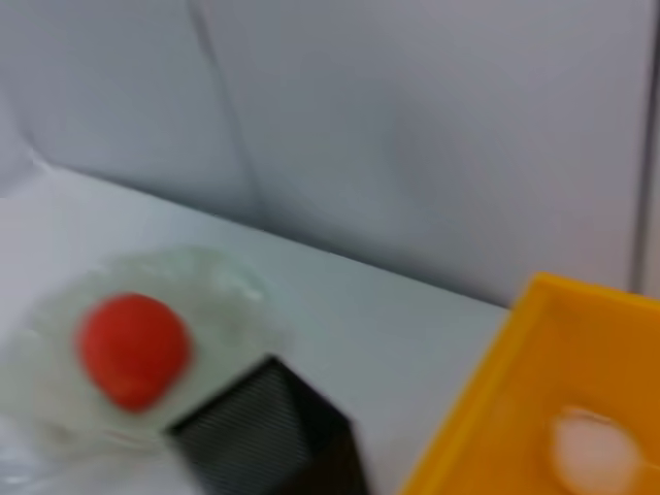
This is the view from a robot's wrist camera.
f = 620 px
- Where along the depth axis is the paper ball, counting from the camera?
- 37.0 cm.
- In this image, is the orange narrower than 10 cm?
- Yes.
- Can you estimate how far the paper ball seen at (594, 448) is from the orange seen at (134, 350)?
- 32.5 cm.
